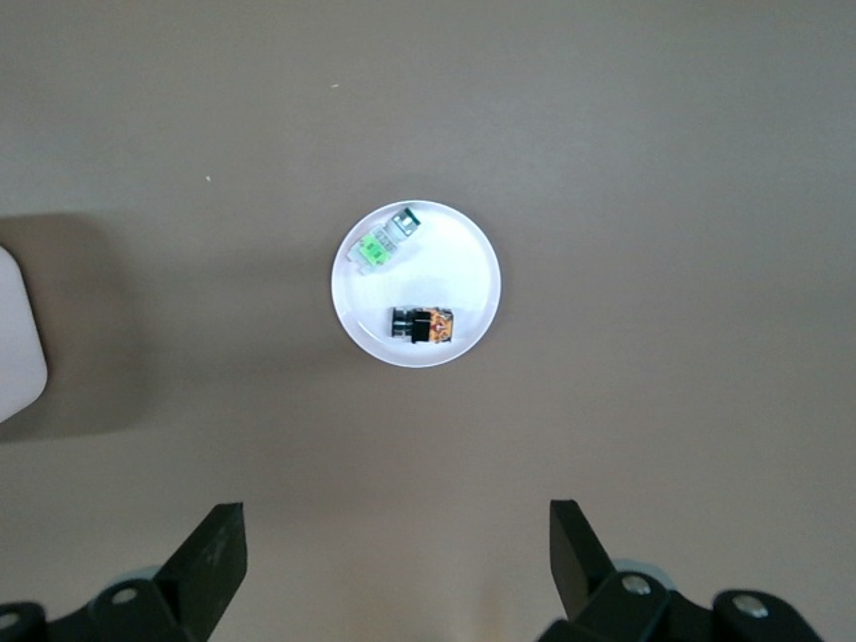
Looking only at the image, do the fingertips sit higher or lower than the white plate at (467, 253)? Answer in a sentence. The fingertips are lower in the image.
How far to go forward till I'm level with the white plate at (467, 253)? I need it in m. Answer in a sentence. The forward distance from the fingertips along the approach axis to the white plate at (467, 253) is 0.423 m.
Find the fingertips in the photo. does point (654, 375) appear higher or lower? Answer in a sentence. Point (654, 375) is higher in the photo.
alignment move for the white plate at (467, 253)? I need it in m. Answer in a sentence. The horizontal and vertical correction to target the white plate at (467, 253) is 0.055 m to the right and 0.088 m up.
